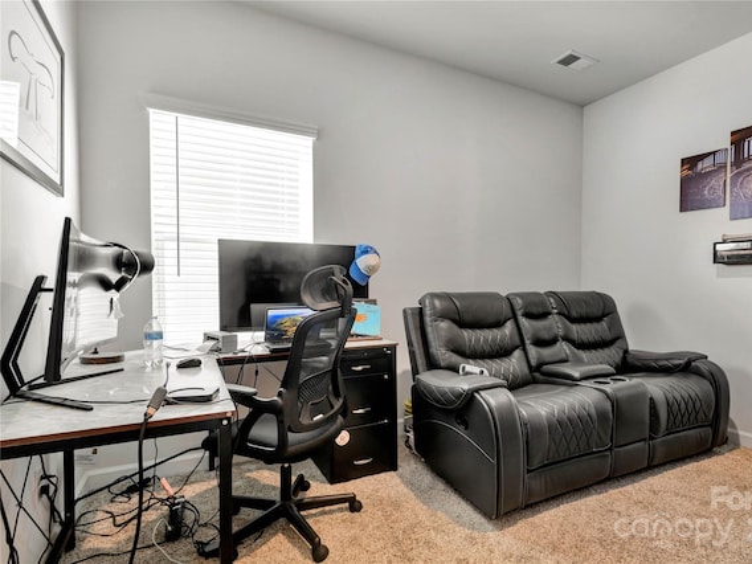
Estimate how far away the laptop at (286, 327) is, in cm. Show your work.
Endpoints: (266, 311), (314, 311)
True size ≈ 25.9 cm
Size in pixels = 314 − 266 = 48 px
Focal length ≈ 410 px
Depth = focal length × true size ÷ size in pixels = 410 × 25.9 ÷ 48 = 221.2 cm
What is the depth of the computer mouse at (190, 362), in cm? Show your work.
Endpoints: (176, 365), (202, 361)
True size ≈ 11.5 cm
Size in pixels = √((202 − 176)² + (365 − 361)²) = 26 px
Depth = focal length × true size ÷ size in pixels = 410 × 11.5 ÷ 26 = 181.3 cm
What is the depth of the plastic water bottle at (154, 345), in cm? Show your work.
Endpoints: (153, 316), (153, 368)
True size ≈ 24.6 cm
Size in pixels = 368 − 316 = 52 px
Depth = focal length × true size ÷ size in pixels = 410 × 24.6 ÷ 52 = 194.0 cm
